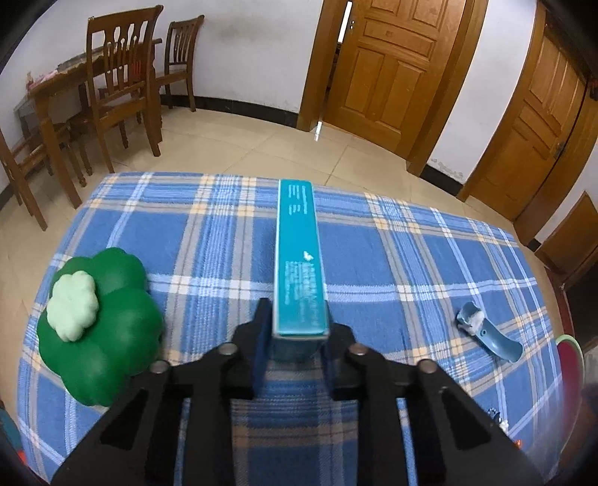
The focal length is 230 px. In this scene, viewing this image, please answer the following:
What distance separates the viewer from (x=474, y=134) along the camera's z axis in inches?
41.48

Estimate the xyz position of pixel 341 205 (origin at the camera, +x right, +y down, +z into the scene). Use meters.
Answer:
(0.040, -0.036, 0.197)

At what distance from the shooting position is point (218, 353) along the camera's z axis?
0.243ft

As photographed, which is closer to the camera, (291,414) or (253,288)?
(291,414)

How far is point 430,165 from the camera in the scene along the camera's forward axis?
1.37 m

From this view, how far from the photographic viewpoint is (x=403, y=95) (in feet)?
4.21

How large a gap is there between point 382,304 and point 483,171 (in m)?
1.78

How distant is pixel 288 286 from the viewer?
8.8cm

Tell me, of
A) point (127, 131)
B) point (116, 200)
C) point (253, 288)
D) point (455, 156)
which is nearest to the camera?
point (253, 288)

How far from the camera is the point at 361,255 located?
0.17 metres

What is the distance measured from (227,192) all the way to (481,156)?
5.746 feet

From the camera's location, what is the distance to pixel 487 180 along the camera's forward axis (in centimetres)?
137.1

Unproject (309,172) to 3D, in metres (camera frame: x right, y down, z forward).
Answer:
(0.071, -0.417, 1.232)

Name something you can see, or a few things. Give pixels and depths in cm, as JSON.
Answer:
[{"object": "teal box", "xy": [297, 254], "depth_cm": 9.7}]

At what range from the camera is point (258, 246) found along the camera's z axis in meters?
0.16

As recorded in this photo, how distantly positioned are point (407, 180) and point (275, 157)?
2.913 ft

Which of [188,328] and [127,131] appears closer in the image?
[188,328]

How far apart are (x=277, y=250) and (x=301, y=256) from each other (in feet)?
0.04
